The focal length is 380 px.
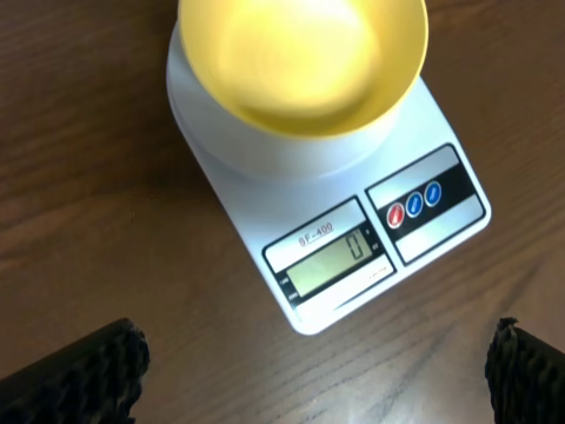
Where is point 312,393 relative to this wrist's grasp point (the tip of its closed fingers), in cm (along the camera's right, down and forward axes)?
(1.0, 8.1, 14.5)

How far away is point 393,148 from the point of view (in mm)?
236

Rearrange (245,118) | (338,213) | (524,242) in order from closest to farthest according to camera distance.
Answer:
(245,118), (338,213), (524,242)

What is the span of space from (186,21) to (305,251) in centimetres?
13.4

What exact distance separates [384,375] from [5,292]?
23.7 cm

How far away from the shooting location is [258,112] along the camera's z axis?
0.695 feet

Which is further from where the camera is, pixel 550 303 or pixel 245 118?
pixel 550 303

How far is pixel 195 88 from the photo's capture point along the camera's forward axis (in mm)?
220

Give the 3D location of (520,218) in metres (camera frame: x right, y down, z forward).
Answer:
(0.170, 0.005, 0.256)

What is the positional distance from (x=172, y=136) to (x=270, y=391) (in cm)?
17.4

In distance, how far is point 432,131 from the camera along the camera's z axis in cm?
23.9

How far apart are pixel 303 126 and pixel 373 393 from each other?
17.3 centimetres

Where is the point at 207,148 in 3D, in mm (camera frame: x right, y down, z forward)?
(-41, -35, 220)

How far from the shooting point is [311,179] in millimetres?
229

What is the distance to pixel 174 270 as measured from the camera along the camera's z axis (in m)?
0.247

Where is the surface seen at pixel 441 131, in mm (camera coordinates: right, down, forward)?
(104, -52, 239)

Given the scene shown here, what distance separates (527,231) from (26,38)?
1.187 feet

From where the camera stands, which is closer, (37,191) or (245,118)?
(245,118)

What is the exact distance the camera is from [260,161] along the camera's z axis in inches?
8.59

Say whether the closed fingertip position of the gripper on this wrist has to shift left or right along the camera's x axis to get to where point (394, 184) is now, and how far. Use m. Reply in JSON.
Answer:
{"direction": "right", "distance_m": 0.062}

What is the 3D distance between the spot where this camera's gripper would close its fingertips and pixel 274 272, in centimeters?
13.4

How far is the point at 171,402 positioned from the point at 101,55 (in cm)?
22.5

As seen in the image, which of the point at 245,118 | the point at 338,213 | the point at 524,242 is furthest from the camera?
the point at 524,242

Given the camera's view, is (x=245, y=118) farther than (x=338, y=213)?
No

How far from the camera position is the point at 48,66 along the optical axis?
261 mm

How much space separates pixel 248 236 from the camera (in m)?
0.228

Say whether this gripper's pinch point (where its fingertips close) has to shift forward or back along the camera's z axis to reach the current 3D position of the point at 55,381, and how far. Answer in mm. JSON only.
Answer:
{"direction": "back", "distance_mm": 22}
